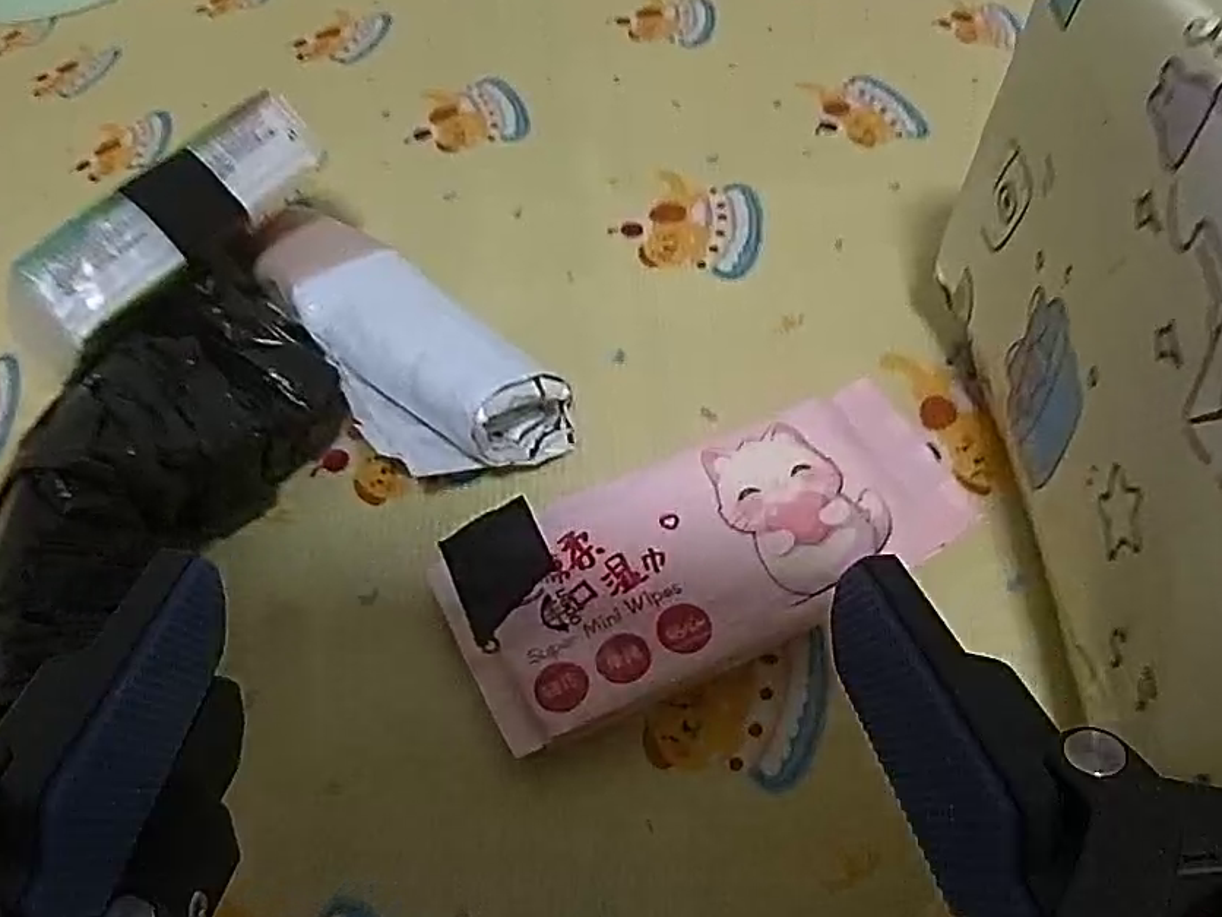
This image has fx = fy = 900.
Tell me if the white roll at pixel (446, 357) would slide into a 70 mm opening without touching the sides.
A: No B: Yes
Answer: B
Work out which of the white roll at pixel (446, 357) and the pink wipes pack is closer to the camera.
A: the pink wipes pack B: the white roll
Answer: A
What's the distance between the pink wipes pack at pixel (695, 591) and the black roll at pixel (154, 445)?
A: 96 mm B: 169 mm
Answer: A
